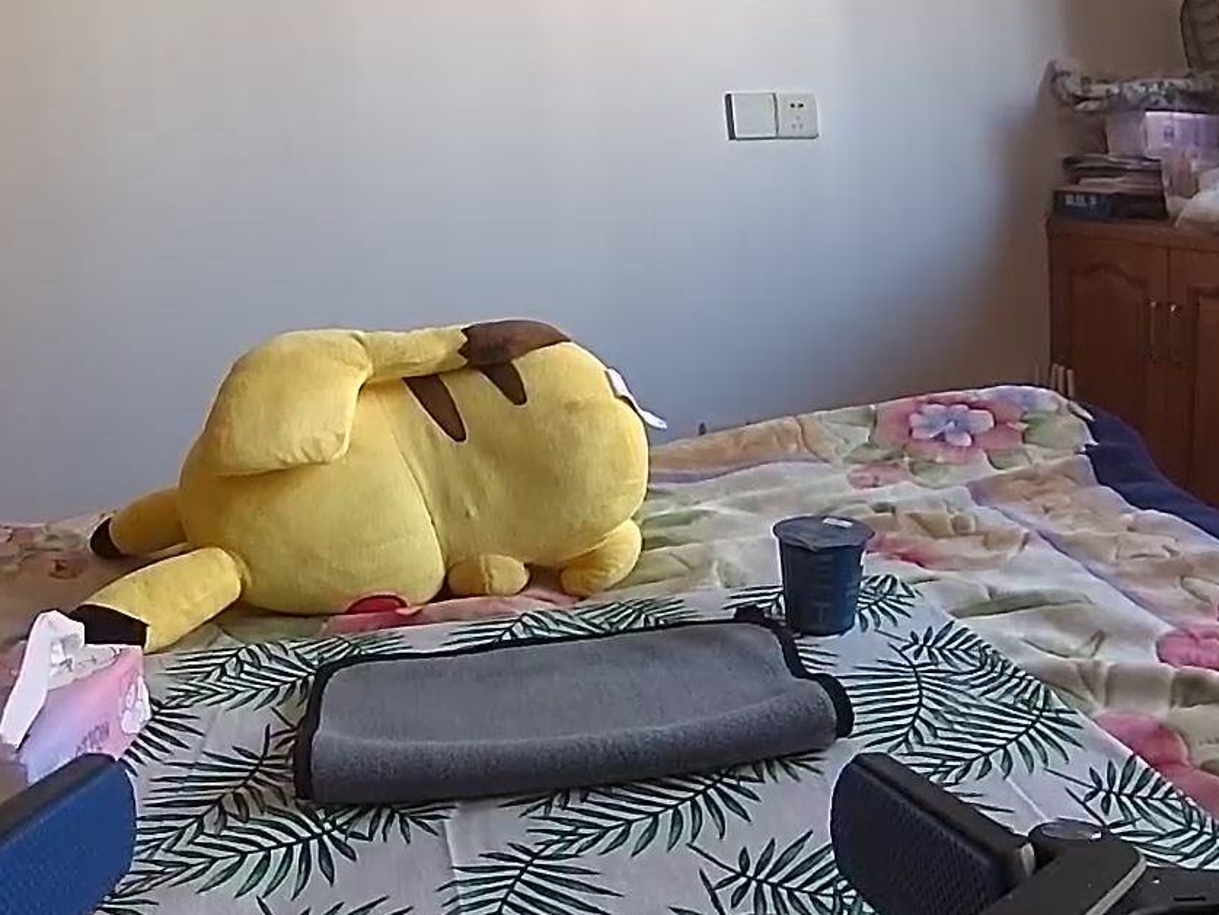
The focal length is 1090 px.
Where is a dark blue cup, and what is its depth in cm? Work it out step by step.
Location: (820, 576)
Opposite edges: (821, 516), (827, 636)
Apparent size = √((827 − 821)² + (636 − 516)²) = 120 px
Physical size ≈ 7.8 cm
Distance from the camera = focal length × physical size / apparent size = 1090 × 7.8 / 120 = 70.8 cm
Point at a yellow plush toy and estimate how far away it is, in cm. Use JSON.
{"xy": [409, 474], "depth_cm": 83.2}
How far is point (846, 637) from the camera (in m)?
0.67
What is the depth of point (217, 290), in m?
1.76
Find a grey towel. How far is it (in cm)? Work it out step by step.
Location: (570, 710)
Opposite edges: (299, 746), (827, 685)
Apparent size = √((827 − 299)² + (746 − 685)²) = 532 px
Physical size ≈ 27.3 cm
Distance from the camera = focal length × physical size / apparent size = 1090 × 27.3 / 532 = 55.9 cm
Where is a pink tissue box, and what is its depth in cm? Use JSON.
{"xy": [45, 714], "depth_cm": 51.5}
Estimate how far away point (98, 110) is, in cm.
165.3
